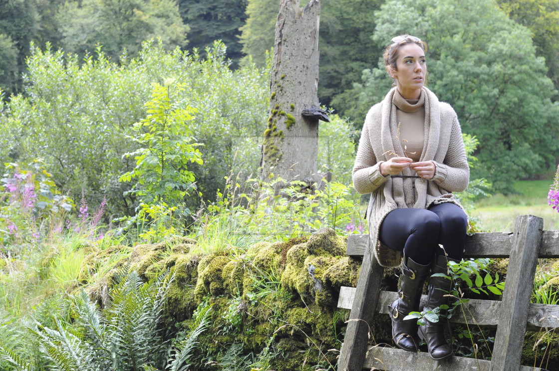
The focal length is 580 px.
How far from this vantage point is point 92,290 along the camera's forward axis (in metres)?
5.54

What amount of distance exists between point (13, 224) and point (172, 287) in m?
3.80

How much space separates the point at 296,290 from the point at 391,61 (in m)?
1.72

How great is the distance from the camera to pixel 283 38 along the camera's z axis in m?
8.23

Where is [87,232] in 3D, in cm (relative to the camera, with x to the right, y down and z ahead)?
(-279, 68, 841)

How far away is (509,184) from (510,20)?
33.1 ft

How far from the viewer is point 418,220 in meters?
2.89

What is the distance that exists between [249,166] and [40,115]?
506cm

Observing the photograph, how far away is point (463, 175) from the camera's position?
3.23m

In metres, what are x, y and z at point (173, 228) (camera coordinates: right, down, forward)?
(-1.17, 0.47, 6.43)

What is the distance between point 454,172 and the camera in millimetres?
3195

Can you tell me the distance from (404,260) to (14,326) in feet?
14.0

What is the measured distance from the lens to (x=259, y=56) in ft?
120

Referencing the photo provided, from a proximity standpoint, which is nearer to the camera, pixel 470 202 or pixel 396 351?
pixel 396 351

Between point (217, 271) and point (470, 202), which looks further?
point (470, 202)

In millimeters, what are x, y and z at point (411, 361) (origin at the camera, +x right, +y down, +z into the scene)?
(676, 901, 2961)

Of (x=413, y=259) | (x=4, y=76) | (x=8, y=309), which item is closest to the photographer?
(x=413, y=259)

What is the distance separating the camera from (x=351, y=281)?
11.7ft

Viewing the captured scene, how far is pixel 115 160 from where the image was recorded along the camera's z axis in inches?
494

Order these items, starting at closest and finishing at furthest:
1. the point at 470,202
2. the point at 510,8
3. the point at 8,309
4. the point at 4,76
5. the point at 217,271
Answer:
the point at 217,271, the point at 8,309, the point at 470,202, the point at 4,76, the point at 510,8

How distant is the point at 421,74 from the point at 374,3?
3893 centimetres

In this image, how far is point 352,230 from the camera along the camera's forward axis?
6.45 meters

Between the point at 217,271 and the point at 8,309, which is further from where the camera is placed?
the point at 8,309
